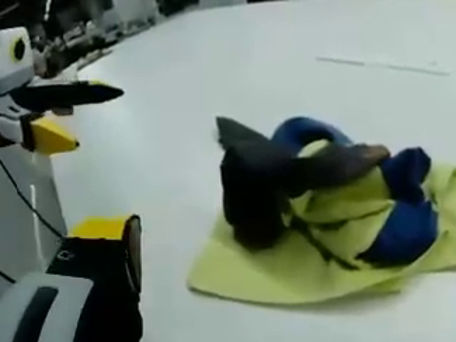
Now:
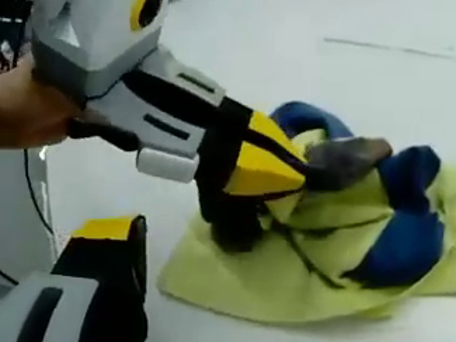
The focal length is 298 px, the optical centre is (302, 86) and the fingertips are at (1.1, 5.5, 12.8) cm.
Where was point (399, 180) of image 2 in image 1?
[397, 176]
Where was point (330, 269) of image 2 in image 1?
[346, 253]
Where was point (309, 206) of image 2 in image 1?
[321, 204]
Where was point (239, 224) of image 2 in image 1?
[259, 224]
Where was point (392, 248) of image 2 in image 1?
[395, 232]
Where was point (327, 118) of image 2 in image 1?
[330, 129]
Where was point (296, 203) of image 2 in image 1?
[309, 202]
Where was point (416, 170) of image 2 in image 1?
[411, 168]
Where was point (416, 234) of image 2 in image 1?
[414, 220]
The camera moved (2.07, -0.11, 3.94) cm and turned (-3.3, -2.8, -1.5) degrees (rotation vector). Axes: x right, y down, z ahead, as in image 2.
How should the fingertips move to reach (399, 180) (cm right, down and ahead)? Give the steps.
In image 1: (397, 176)
Lens distortion: large, but it mostly cancels out here
Without the rotation = (397, 176) rotated by (3.3, 2.8, 1.5) degrees = (409, 162)
Parallax in y = 162 - 180 = -18 px
Pixels from centre = 162 - 86 = 76 px
Depth = (focal length * move down - pixels from centre * move ahead) / parallax = (298 * (-0.11) - 76 * 3.94) / (-18) = (-32.78 - 299.44) / (-18) = -332.22 / (-18) = 18.5 cm
Right of the camera ≈ 6.4 cm
Down from the camera ≈ 6.2 cm
From the fingertips = (right, down, depth) - fingertips = (6.4, 6.2, 18.5) - (1.1, 5.5, 12.8) = (5.3, 0.7, 5.7) cm
Between the fingers? no
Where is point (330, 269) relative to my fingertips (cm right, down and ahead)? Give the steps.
In image 1: (346, 253)
Lens distortion: too large to triangulate
Depth ≈ 16.1 cm
Right of the camera ≈ 1.7 cm
Down from the camera ≈ 11.5 cm
From the fingertips = (right, down, depth) - fingertips = (1.7, 11.5, 16.1) - (1.1, 5.5, 12.8) = (0.6, 6.0, 3.3) cm
Between the fingers? no
